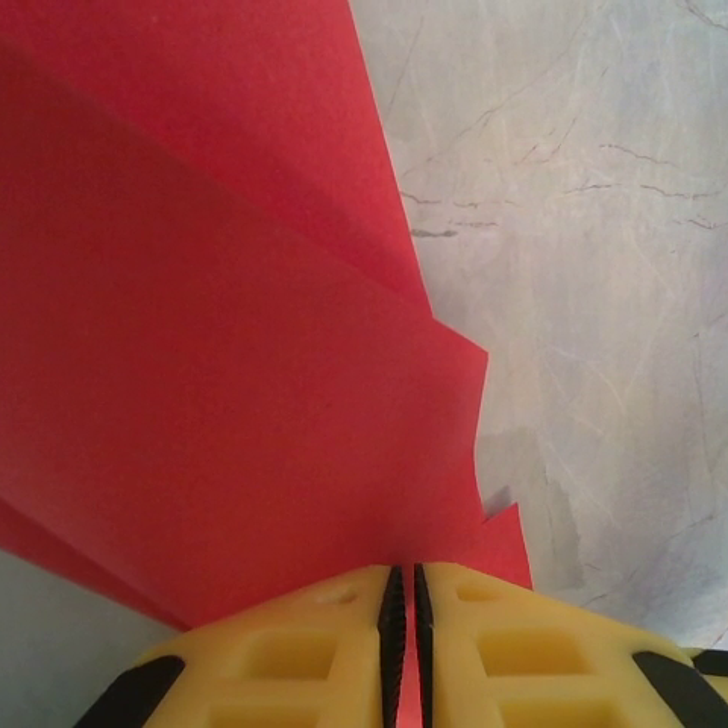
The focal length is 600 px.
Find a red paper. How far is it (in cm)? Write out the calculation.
Position in the image: (170, 379)
Edge pixels: (36, 522), (240, 201)
Size in the image = √((240 − 36)² + (522 − 201)²) = 380 px
Actual size ≈ 3.9 cm
Distance from the camera = focal length × actual size / size in the image = 600 × 3.9 / 380 = 6.2 cm
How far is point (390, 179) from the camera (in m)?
0.075
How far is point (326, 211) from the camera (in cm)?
6.9
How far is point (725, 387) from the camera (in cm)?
14.7
